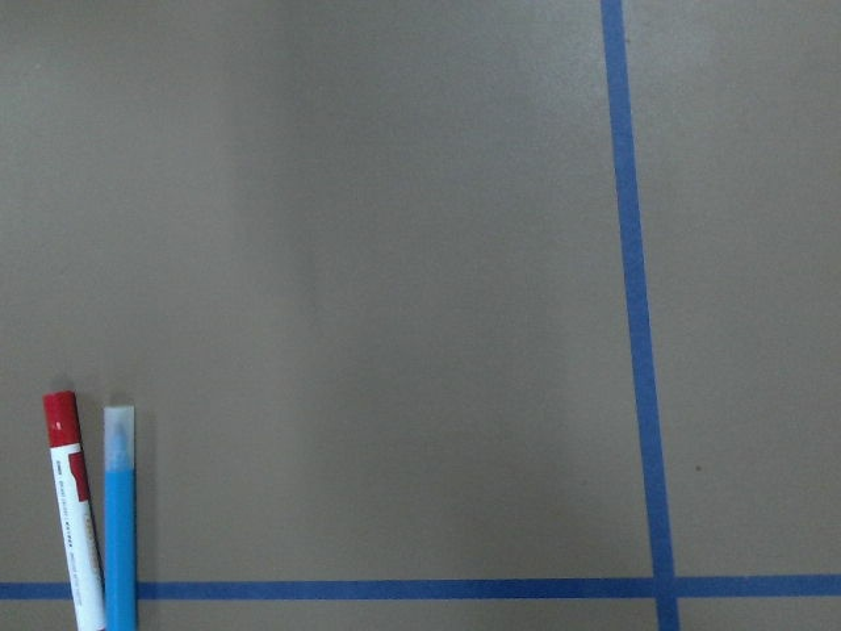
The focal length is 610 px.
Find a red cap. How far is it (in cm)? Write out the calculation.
Pixel: (59, 404)
Endpoints: (57, 392), (66, 445)
Size in pixels = sqrt((66 - 57)^2 + (445 - 392)^2) = 54 px
True size ≈ 3.1 cm
Depth = focal length * true size / size in pixels = 610 * 3.1 / 54 = 35.0 cm
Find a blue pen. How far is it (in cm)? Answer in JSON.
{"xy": [121, 565], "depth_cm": 33.8}
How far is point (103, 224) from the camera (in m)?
0.359
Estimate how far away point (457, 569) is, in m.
0.314
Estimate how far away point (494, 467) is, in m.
0.312
